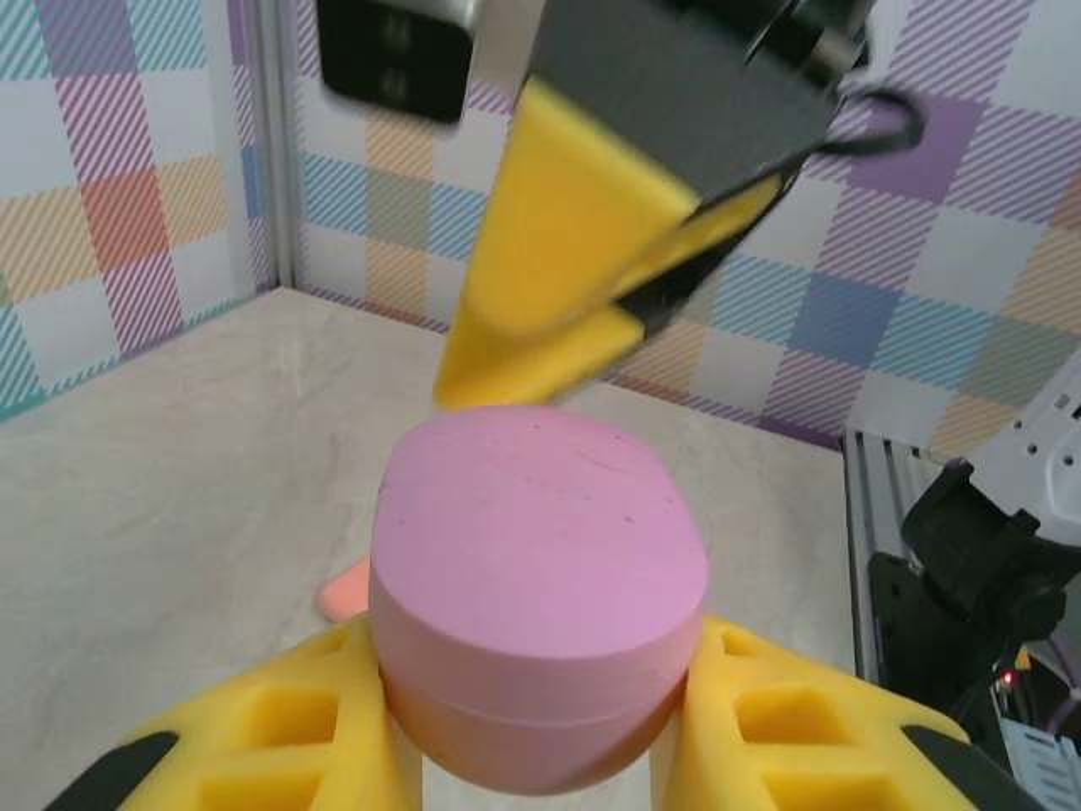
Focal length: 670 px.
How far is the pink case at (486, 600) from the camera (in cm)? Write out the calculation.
Real size ≈ 3.4 cm
Opposite edges: (370, 600), (701, 600)
Size in the image = 701 - 370 = 331 px
Depth = focal length * real size / size in the image = 670 * 3.4 / 331 = 6.9 cm
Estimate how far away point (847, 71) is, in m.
0.136
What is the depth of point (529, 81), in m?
0.104
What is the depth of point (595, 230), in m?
0.107
